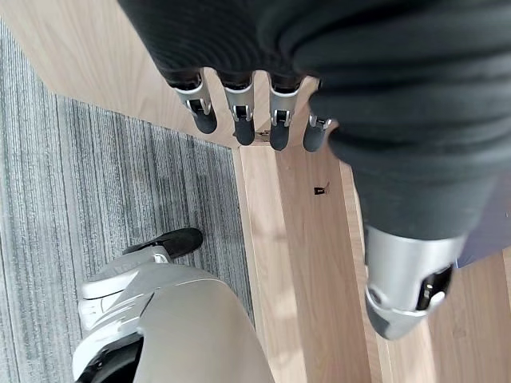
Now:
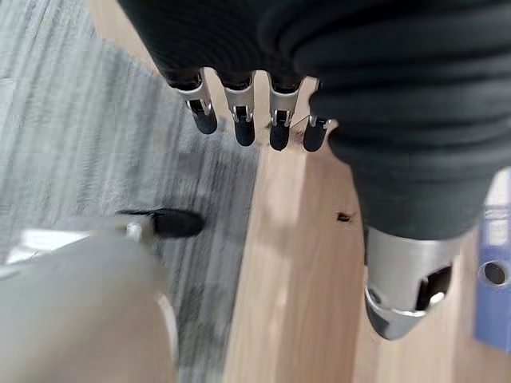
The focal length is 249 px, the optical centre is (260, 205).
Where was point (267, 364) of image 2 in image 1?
[291, 330]
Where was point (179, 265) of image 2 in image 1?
hidden
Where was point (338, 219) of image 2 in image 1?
[316, 193]
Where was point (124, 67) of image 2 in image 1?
[84, 116]
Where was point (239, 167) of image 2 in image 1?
[218, 173]
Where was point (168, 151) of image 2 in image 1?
[150, 181]
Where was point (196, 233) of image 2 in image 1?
[199, 245]
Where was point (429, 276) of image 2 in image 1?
on the gripper
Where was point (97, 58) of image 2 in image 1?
[55, 115]
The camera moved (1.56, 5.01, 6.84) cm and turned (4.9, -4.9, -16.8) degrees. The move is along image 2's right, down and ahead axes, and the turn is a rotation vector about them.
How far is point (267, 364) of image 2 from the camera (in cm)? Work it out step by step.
Match in image 1: (291, 330)
Lens distortion: small
Corrected for the turn = (291, 330) rotated by (-4.9, 4.9, 16.8) degrees = (272, 366)
Shift in x = 272 - 267 = 5 px, too small to triangulate
Depth ≈ 57.2 cm
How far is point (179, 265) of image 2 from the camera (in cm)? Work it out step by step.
Match in image 1: hidden, so can't triangulate
Depth ≈ 58.0 cm
